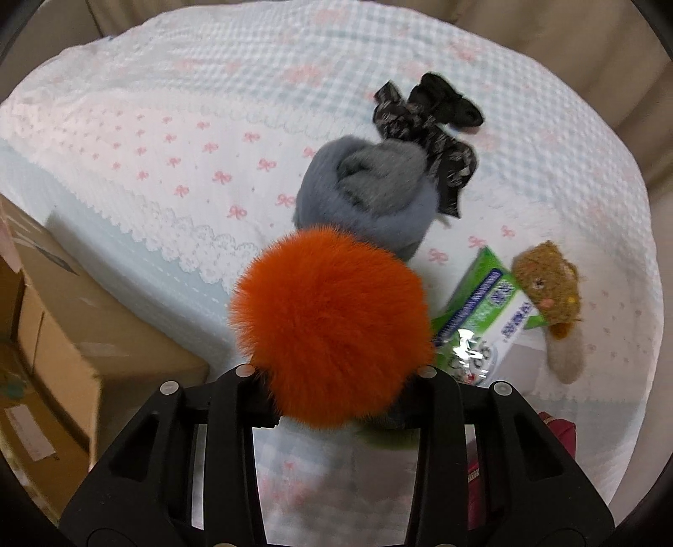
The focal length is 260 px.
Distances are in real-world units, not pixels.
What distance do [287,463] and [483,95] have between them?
416 millimetres

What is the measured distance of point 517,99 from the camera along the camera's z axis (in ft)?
0.770

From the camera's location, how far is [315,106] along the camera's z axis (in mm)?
224

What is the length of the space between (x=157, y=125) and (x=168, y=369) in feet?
0.875

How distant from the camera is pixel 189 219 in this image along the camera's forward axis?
0.184m

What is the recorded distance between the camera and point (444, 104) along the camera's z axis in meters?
0.209

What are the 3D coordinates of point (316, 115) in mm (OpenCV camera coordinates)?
(-18, -138, 221)

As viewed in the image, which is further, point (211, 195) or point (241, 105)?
point (241, 105)

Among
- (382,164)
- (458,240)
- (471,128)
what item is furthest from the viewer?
(471,128)

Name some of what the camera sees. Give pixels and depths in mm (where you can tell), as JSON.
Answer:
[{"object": "orange fluffy pompom", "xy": [332, 324], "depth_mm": 75}, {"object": "brown plush bear", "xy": [546, 290], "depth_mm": 134}, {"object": "cardboard box", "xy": [63, 328]}, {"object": "black patterned bow", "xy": [425, 126], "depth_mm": 170}, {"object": "pale blue checked bedspread", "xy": [168, 126], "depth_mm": 215}, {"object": "green tissue pack", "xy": [483, 319], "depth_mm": 128}]

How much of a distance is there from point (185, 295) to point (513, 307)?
22.0 centimetres

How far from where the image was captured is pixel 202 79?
240mm

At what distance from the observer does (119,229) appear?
17.8cm

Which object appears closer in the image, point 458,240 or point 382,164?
point 382,164

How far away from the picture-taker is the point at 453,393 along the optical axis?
0.065 meters

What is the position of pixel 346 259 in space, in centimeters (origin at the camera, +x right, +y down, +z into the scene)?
(0.4, 0.0, 8.9)

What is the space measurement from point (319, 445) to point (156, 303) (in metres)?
0.156

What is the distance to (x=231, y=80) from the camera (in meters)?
0.237
